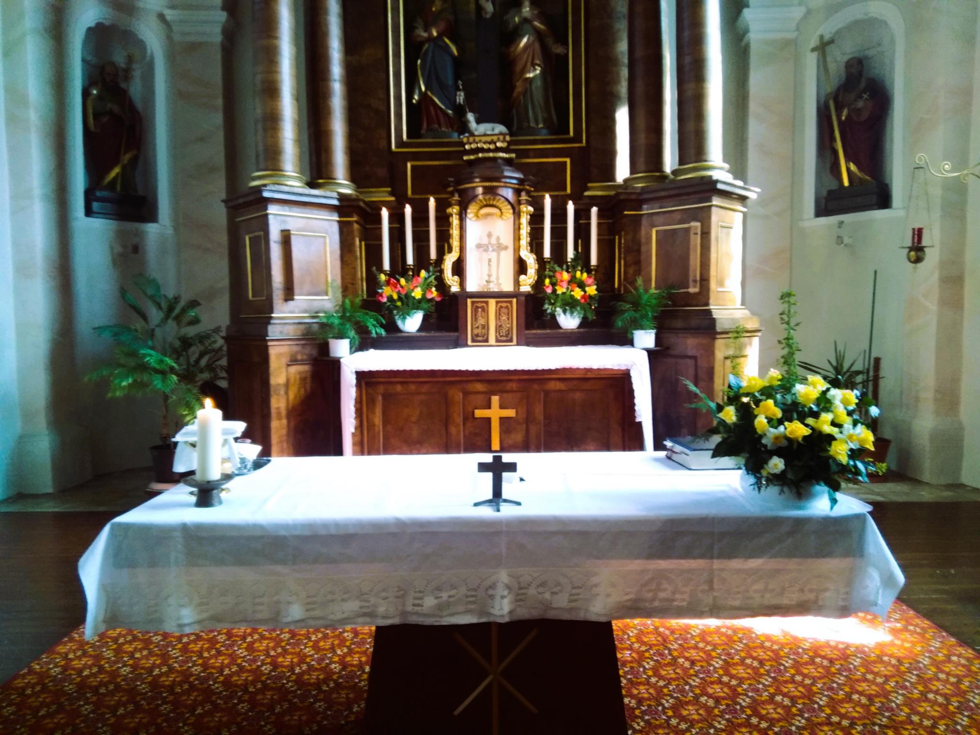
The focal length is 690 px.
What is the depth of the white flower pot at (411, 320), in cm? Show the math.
Edge pixels: (394, 317), (423, 317)
Physical size ≈ 26.9 cm
Size in pixels = 423 - 394 = 29 px
Distance from the camera = focal length × physical size / size in pixels = 690 × 26.9 / 29 = 640.0 cm
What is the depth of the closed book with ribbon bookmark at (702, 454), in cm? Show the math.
Edge pixels: (668, 458), (741, 457)
Physical size ≈ 28.7 cm
Size in pixels = √((741 - 668)² + (458 - 457)²) = 73 px
Distance from the camera = focal length × physical size / size in pixels = 690 × 28.7 / 73 = 271.3 cm
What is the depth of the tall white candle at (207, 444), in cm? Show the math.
Edge pixels: (209, 398), (209, 481)
Physical size ≈ 26.0 cm
Size in pixels = 481 - 398 = 83 px
Distance from the camera = focal length × physical size / size in pixels = 690 × 26.0 / 83 = 216.1 cm
